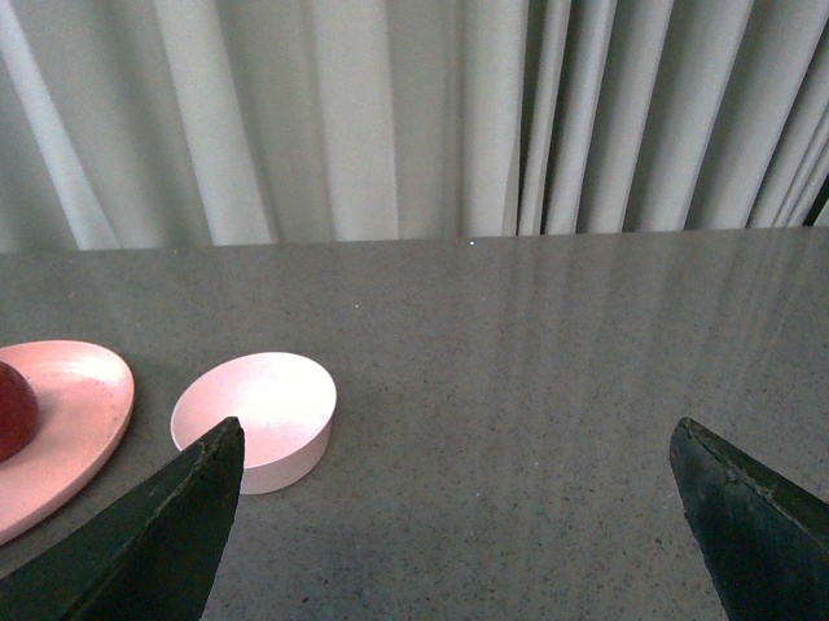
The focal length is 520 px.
Work out how far left or right the apple at (18, 400) is from the claw. No need to be exact. Tell me briefly. Roughly 318 mm left for the apple at (18, 400).
Please estimate how far the apple at (18, 400) lies ahead of the gripper tips along its pointing axis. No need to be exact. Tell me briefly. Around 235 mm to go.
